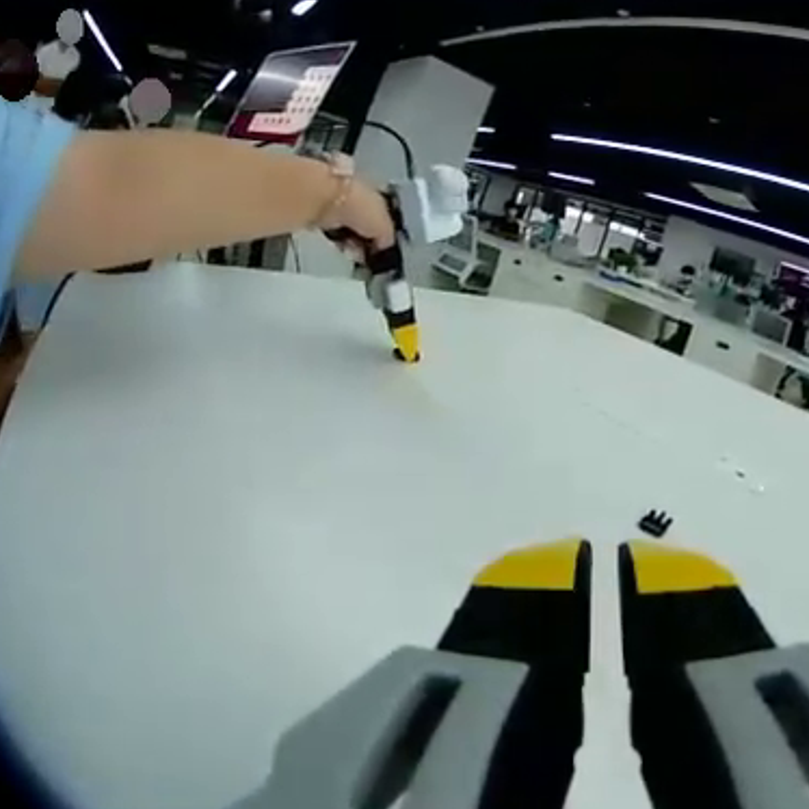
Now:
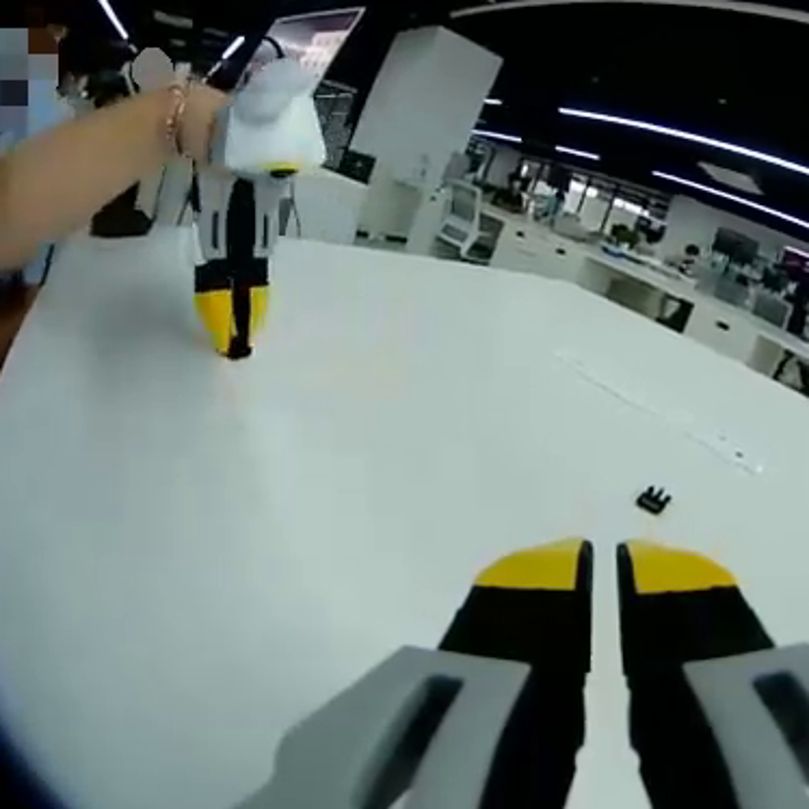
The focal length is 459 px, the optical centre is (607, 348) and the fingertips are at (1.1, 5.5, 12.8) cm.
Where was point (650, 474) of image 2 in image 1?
[650, 495]
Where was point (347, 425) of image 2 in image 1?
[352, 453]
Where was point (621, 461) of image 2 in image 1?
[622, 481]
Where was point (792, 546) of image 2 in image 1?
[796, 559]
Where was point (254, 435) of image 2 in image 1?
[256, 458]
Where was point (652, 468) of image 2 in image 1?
[652, 487]
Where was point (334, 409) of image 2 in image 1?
[339, 439]
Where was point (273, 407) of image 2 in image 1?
[277, 433]
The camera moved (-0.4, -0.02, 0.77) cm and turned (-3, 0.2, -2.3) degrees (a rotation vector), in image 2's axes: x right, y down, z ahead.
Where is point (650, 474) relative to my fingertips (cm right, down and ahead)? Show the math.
Same point in image 1: (650, 495)
Lens distortion: small
Corrected for the turn = (650, 495) rotated by (3, -0.2, 2.3) degrees = (642, 470)
Parallax in x = 642 − 650 = -8 px, too small to triangulate
Estimated depth ≈ 35.8 cm
Right of the camera ≈ 3.4 cm
Down from the camera ≈ 10.2 cm
Offset = (right, down, depth) − fingertips = (3.4, 10.2, 35.8) − (1.1, 5.5, 12.8) = (2.3, 4.7, 23.0) cm
Would closing now pinch that exact spot? no
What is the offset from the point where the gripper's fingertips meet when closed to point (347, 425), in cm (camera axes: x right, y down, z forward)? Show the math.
Same point in image 1: (352, 453)
Lens distortion: too large to triangulate
Estimated depth ≈ 25.5 cm
Right of the camera ≈ -16.6 cm
Down from the camera ≈ 4.9 cm
Offset = (right, down, depth) − fingertips = (-16.6, 4.9, 25.5) − (1.1, 5.5, 12.8) = (-17.7, -0.6, 12.7) cm
Would closing now pinch that exact spot? no
